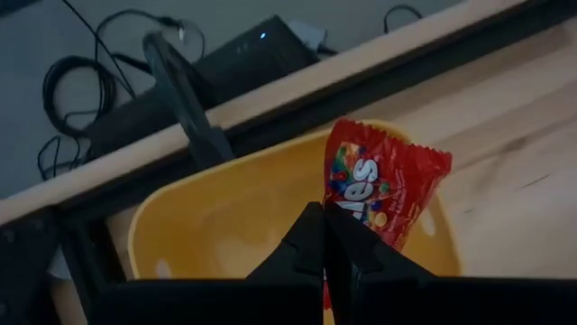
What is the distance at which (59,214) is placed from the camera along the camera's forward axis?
18.4 cm

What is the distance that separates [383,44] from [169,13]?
3.737ft

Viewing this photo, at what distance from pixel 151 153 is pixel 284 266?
0.169 meters

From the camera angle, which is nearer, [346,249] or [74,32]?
[346,249]

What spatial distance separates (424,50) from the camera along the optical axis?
18.6 cm

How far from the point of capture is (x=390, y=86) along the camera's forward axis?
0.627 feet

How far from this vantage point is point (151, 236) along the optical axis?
15.4 cm

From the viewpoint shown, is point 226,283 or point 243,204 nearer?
point 226,283

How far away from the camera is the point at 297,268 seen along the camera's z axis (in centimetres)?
6.1

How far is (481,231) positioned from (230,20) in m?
1.110

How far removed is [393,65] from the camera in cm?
18.6

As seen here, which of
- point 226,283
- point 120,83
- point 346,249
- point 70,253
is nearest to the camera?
point 226,283

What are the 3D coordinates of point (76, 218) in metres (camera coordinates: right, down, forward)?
(-0.137, 0.034, 0.185)

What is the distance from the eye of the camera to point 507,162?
0.643 feet

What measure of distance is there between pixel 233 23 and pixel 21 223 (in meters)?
1.054

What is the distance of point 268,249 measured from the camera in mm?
194

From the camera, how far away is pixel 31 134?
3.503 ft

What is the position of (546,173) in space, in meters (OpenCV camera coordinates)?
(0.173, 0.006, 0.194)

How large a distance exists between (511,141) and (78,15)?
141.4cm

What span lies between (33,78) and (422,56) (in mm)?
1399

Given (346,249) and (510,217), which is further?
(510,217)

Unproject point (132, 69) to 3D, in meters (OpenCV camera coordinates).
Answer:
(-0.583, -0.351, 1.068)

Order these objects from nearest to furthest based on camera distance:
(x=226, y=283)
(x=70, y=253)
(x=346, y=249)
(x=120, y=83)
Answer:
(x=226, y=283) → (x=346, y=249) → (x=70, y=253) → (x=120, y=83)
